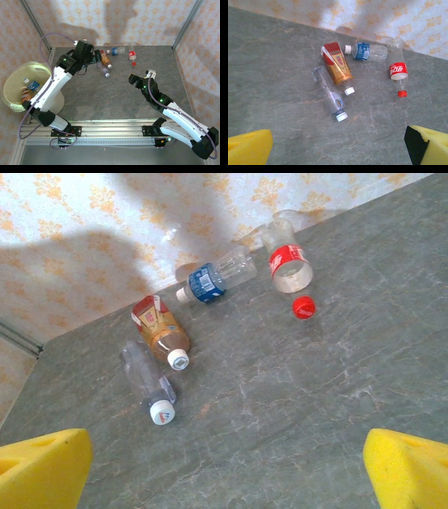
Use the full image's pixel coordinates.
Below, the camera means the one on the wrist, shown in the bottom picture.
The approach-axis offset between the TCP and the red cap at pixel (302, 306) is two hundred eighty-two millimetres.
In the photo, the red cap at pixel (302, 306) is found to the right of the gripper.
